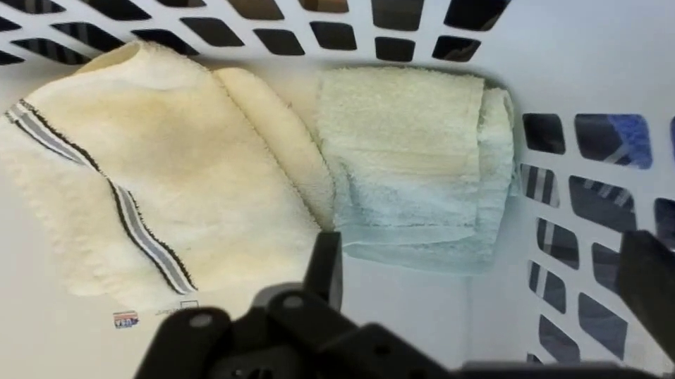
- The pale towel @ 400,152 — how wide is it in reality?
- 12.0 centimetres.
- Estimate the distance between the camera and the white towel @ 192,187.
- 31.0 centimetres.
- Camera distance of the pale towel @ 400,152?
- 32.8 centimetres.
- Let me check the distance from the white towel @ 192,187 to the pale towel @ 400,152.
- 12.8 centimetres.
